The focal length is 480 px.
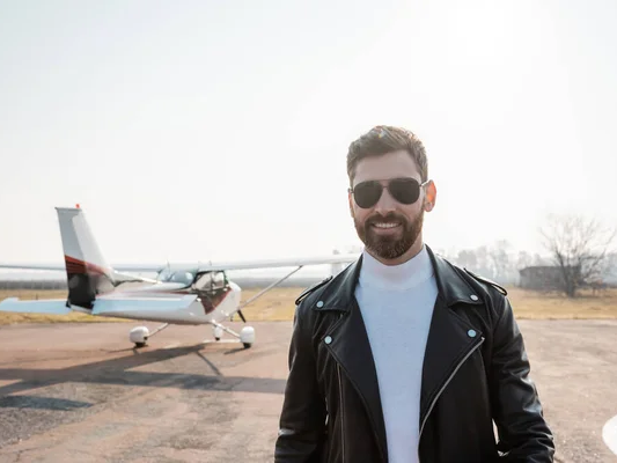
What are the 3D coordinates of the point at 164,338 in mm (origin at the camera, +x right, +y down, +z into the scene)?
(-4770, 3559, 15770)

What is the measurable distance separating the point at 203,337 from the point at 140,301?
490cm

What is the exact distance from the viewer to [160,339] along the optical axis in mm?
15472

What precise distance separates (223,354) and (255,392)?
15.1 ft

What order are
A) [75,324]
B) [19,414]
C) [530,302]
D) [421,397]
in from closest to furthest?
[421,397]
[19,414]
[75,324]
[530,302]

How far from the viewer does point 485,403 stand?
5.79ft

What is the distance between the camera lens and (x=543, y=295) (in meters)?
41.2

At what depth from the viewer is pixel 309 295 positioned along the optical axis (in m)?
2.17

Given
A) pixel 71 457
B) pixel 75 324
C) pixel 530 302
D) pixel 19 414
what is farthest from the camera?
pixel 530 302

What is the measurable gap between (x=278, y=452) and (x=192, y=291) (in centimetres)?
1183

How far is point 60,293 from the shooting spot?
4831 cm

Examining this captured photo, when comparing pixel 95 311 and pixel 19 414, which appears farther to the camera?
pixel 95 311

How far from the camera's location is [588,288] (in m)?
44.5

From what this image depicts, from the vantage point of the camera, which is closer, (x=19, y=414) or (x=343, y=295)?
(x=343, y=295)

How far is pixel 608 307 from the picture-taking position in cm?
2915

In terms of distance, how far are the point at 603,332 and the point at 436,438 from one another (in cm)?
1736

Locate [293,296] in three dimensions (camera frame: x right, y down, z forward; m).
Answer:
(-1.61, 6.95, 50.76)

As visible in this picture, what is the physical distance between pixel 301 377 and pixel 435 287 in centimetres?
67

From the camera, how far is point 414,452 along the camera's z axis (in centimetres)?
171

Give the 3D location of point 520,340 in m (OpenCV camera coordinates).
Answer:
(0.82, 0.42, 1.88)

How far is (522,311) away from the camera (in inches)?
999

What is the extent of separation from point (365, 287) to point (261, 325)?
60.9 feet

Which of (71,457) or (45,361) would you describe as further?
(45,361)
